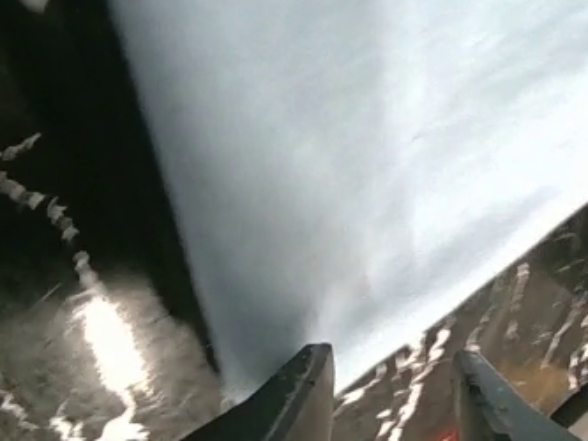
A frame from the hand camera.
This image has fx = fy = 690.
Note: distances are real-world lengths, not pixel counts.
From the point at (x=145, y=306) to the point at (x=94, y=115) it is 4.2 centimetres.
From the point at (x=216, y=247) to the point at (x=60, y=408) it is 4.3 centimetres.
From the point at (x=318, y=4) to the point at (x=30, y=112) it is 5.2 centimetres.
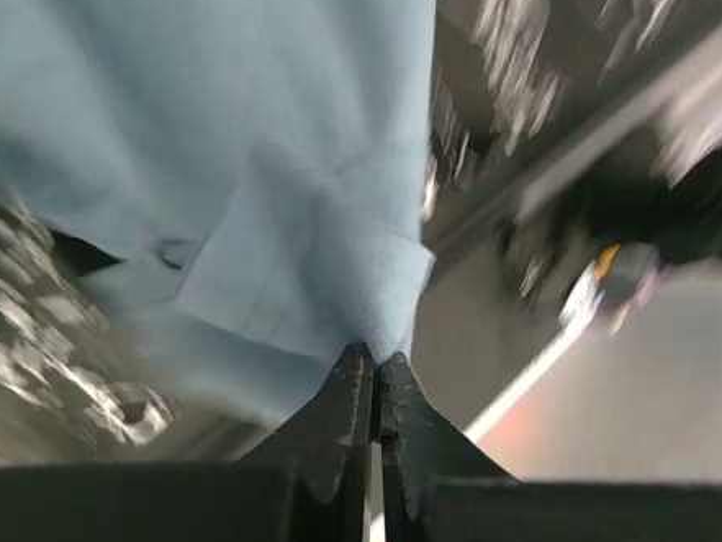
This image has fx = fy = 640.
From the point at (x=472, y=338) to the point at (x=426, y=166) it is 13.0 centimetres.
From the point at (x=557, y=174) to the point at (x=588, y=469) it is 27.0 centimetres.
From the point at (x=678, y=49) to the point at (x=90, y=328) it is 50.9 centimetres.
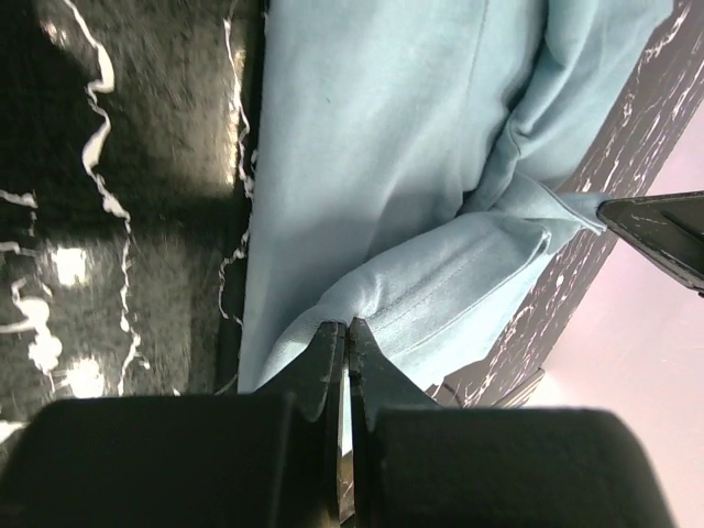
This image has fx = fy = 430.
From the point at (x=347, y=316) to the point at (x=565, y=468) it is 12.7 centimetres.
From the point at (x=68, y=340) to the point at (x=455, y=52) it is 17.8 centimetres.
From the point at (x=30, y=69) to the point at (x=362, y=31) it is 9.4 centimetres.
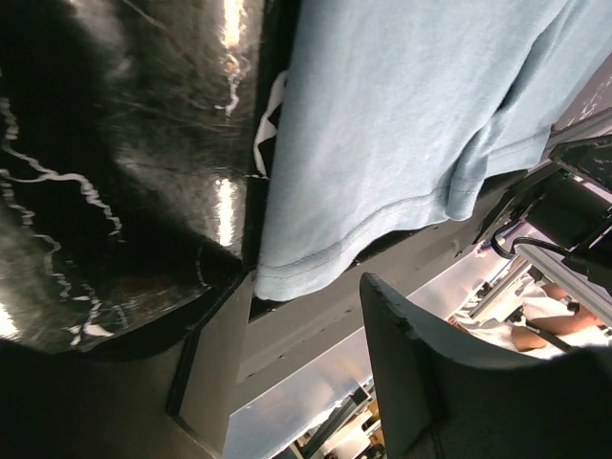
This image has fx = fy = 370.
From the point at (x=515, y=43) to the point at (x=56, y=235) it is 16.3 centimetres.
From the point at (x=465, y=386) to the point at (x=373, y=218) it is 11.9 centimetres.
From the point at (x=507, y=304) to the point at (x=5, y=362) it is 150.5 centimetres.
